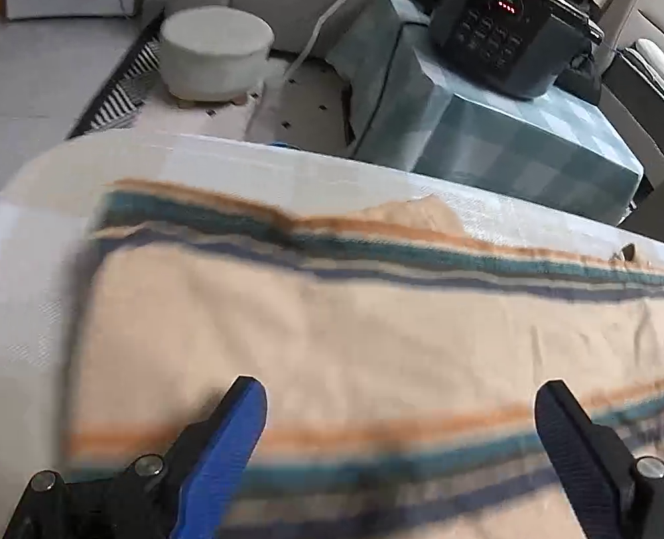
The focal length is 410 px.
<question>I want to know how far the point at (587, 278) is from the camera. A rough figure will do.</question>
<answer>~248 millimeters</answer>
<question>From where the camera sits, does the point at (150, 228) lie nearer than the point at (194, 482)? (yes/no)</question>
<answer>no</answer>
<question>Determine whether the point at (332, 190) or the point at (205, 278) is closer to the camera.</question>
<answer>the point at (205, 278)</answer>
<question>Tell me the distance from the camera to the point at (182, 119). A rough figure will do.</question>
<answer>~994 millimeters</answer>
<question>Taking depth into account, what's the distance between the point at (276, 531) and the point at (205, 278)? A rough figure will do.</question>
<answer>~95 millimeters</answer>
<question>depth of the point at (276, 531)
A rough figure will do.</question>
<answer>~113 millimeters</answer>
<question>How far is the point at (150, 228) to the point at (332, 190)? A rough figure will do.</question>
<answer>~113 millimeters</answer>
